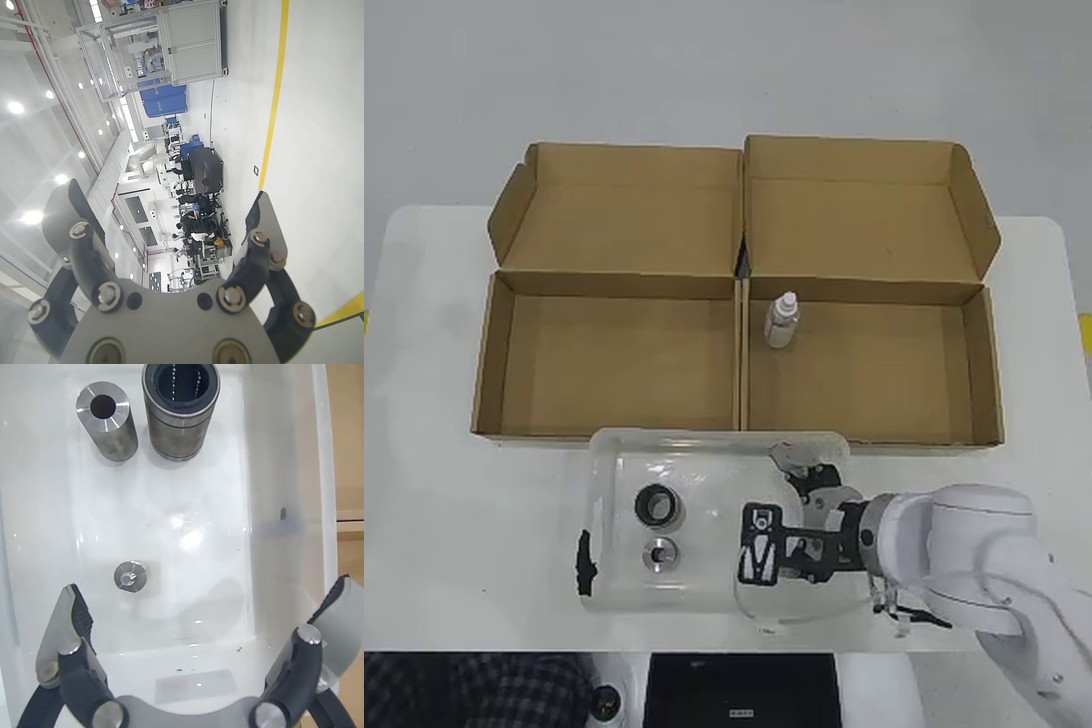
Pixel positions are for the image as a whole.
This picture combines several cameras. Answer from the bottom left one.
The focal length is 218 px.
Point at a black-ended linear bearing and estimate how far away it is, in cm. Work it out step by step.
Location: (179, 404)
Edge pixels: (145, 407), (218, 397)
Apparent size = sqrt((218 - 145)**2 + (407 - 397)**2) = 74 px
Physical size ~ 4.9 cm
Distance = focal length * physical size / apparent size = 218 * 4.9 / 74 = 14.4 cm
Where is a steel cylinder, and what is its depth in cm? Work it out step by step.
Location: (107, 428)
Edge pixels: (89, 434), (130, 408)
Apparent size = sqrt((130 - 89)**2 + (434 - 408)**2) = 49 px
Physical size ~ 3.5 cm
Distance = focal length * physical size / apparent size = 218 * 3.5 / 49 = 15.6 cm
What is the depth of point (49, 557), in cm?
19.7
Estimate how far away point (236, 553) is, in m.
0.220
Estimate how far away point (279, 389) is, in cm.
15.6
